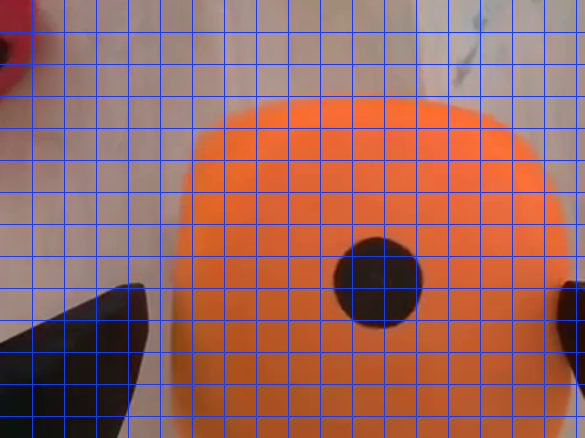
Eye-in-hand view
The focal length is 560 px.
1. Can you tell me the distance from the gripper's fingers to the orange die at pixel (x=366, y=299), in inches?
0.4
